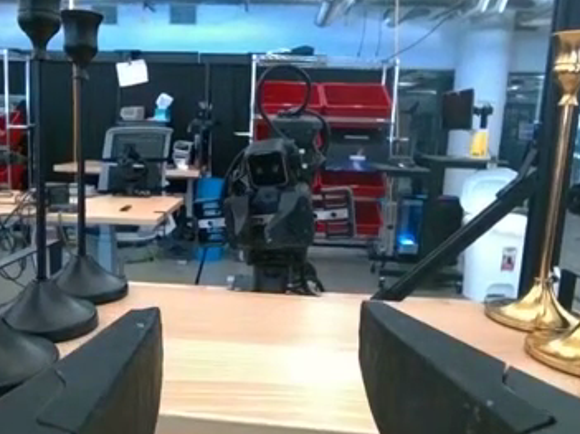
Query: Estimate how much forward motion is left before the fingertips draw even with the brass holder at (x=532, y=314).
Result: 21.8 cm
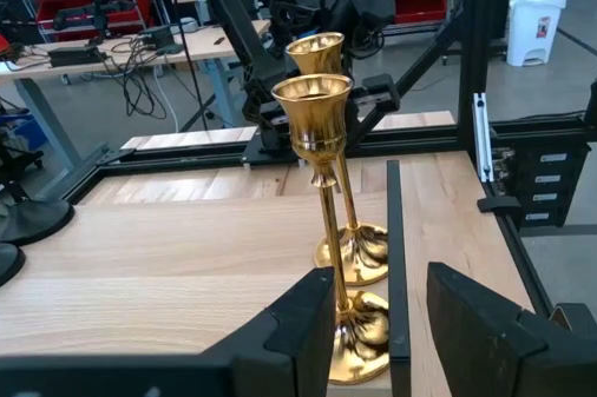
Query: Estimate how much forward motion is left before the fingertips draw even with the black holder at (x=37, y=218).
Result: 24.6 cm
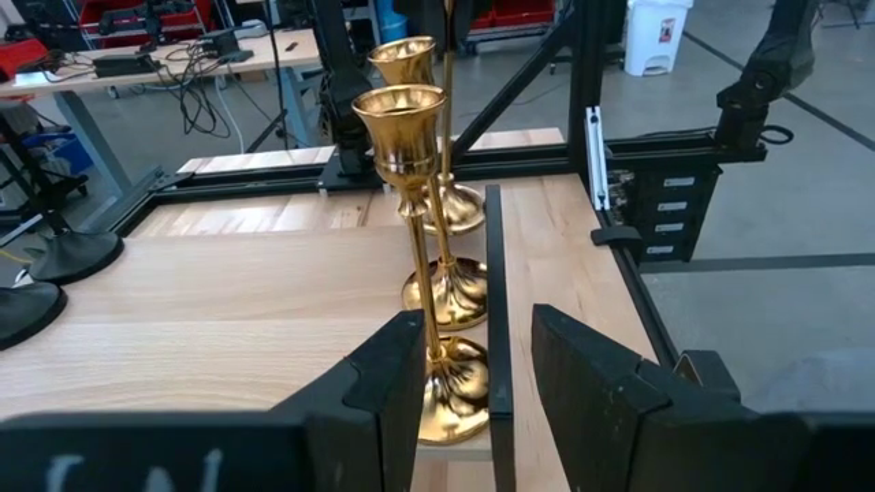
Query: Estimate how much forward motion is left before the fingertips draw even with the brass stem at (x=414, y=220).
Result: 7.1 cm
